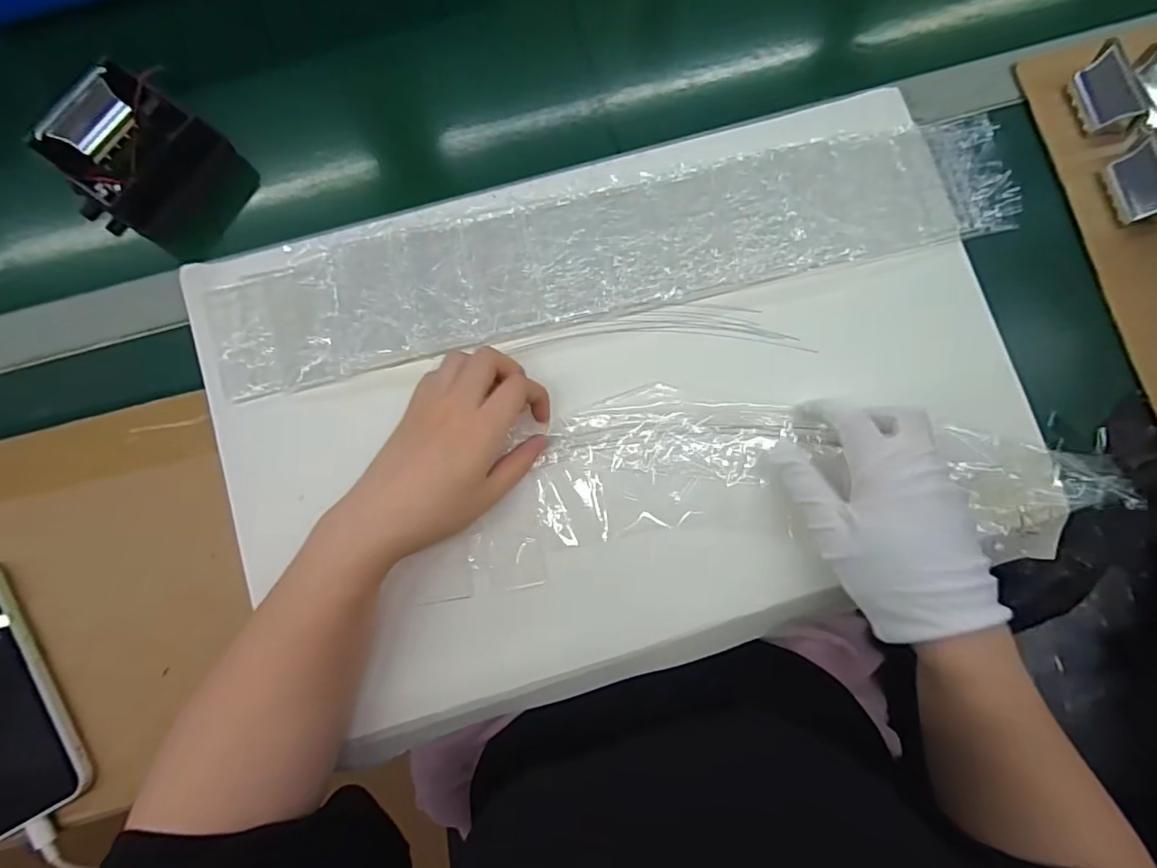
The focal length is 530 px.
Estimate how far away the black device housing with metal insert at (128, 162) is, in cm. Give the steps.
Edges: (55, 103), (224, 235)
Actual size ≈ 15.4 cm
Apparent size = √((224 − 55)² + (235 − 103)²) = 214 px
Depth = focal length × actual size ÷ apparent size = 530 × 15.4 ÷ 214 = 38.1 cm
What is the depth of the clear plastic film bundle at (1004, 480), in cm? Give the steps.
Edges: (541, 461), (1132, 484)
Actual size ≈ 39.9 cm
Apparent size = √((1132 − 541)² + (484 − 461)²) = 591 px
Depth = focal length × actual size ÷ apparent size = 530 × 39.9 ÷ 591 = 35.8 cm
